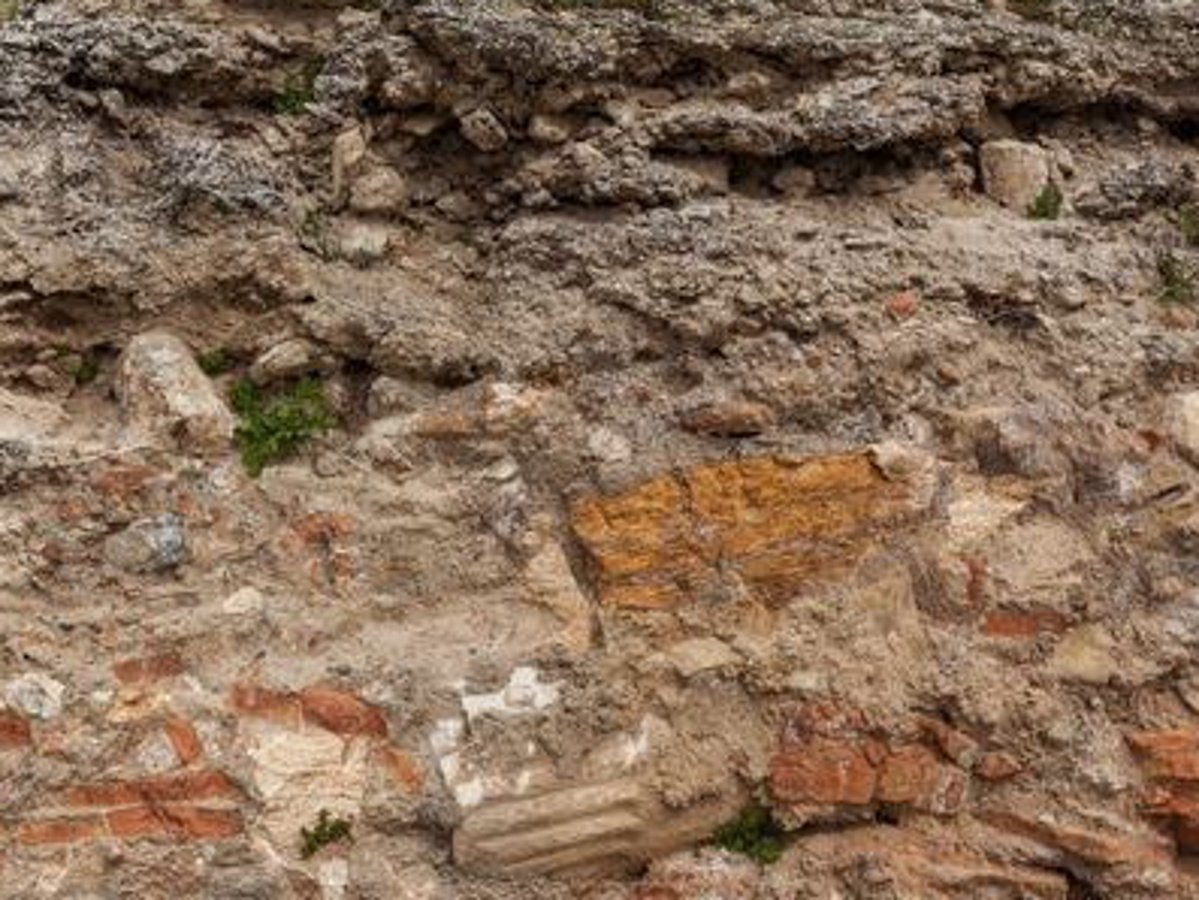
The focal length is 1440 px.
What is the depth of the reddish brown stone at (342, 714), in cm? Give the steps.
Edges: (298, 700), (386, 726)
Actual size ≈ 25.1 cm
Size in the image = √((386 − 298)² + (726 − 700)²) = 92 px
Distance from the camera = focal length × actual size ÷ size in the image = 1440 × 25.1 ÷ 92 = 392.9 cm
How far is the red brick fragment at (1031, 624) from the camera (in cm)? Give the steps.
Edges: (984, 621), (1067, 626)
Actual size ≈ 24.5 cm
Size in the image = √((1067 − 984)² + (626 − 621)²) = 83 px
Distance from the camera = focal length × actual size ÷ size in the image = 1440 × 24.5 ÷ 83 = 425.1 cm
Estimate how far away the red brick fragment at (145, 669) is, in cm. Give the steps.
Edges: (115, 675), (184, 660)
Actual size ≈ 19.0 cm
Size in the image = √((184 − 115)² + (675 − 660)²) = 71 px
Distance from the camera = focal length × actual size ÷ size in the image = 1440 × 19.0 ÷ 71 = 385.4 cm
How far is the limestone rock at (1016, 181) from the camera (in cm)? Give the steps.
Edges: (979, 176), (1055, 176)
Actual size ≈ 26.2 cm
Size in the image = 1055 − 979 = 76 px
Distance from the camera = focal length × actual size ÷ size in the image = 1440 × 26.2 ÷ 76 = 496.4 cm
